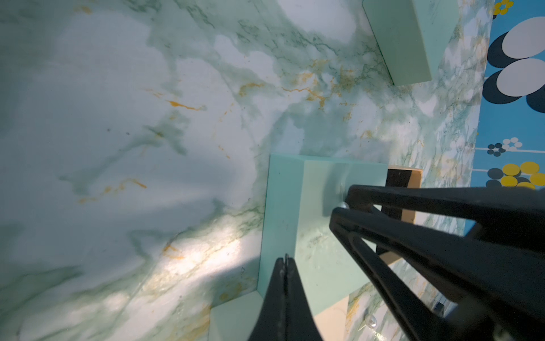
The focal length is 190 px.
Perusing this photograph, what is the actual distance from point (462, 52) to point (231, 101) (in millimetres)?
452

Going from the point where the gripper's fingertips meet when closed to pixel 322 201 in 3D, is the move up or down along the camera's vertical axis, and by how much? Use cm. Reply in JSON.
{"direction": "up", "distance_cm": 2.9}

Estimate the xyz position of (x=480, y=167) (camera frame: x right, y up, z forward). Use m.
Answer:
(0.542, -0.012, 0.510)

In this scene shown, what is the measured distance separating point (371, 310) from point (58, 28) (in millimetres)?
351

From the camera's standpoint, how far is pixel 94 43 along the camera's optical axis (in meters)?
0.077

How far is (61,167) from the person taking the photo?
0.248ft

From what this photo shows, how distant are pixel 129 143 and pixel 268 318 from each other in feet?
0.292

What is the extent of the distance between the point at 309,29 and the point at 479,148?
2.085ft

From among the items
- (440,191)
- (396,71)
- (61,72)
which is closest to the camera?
(61,72)

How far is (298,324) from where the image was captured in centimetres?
6.0

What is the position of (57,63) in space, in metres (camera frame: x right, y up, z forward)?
(-0.084, 0.035, 0.072)

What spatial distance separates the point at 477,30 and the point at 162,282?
621 mm

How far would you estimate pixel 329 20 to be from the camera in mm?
148

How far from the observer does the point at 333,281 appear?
0.426ft

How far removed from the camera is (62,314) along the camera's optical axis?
0.266 ft

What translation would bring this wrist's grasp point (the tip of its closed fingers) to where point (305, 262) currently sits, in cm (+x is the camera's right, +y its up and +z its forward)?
(1.6, -0.5, 1.7)

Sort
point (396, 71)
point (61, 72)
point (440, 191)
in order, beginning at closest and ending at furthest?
point (61, 72) → point (440, 191) → point (396, 71)

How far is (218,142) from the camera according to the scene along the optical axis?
0.110 meters

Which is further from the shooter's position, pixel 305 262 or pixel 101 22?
pixel 305 262

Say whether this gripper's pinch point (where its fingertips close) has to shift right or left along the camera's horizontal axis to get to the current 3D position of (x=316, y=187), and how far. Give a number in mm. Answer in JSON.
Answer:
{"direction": "right", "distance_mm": 22}

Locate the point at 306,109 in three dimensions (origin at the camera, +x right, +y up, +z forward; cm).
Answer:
(2.2, 3.8, 14.5)

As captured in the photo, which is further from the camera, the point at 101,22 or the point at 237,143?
the point at 237,143

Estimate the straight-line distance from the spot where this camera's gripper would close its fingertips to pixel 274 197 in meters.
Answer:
0.041

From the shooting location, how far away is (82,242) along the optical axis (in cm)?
8.2

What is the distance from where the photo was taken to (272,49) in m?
0.123

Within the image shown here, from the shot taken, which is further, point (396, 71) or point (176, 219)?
point (396, 71)

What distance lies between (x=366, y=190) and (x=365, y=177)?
0.027 metres
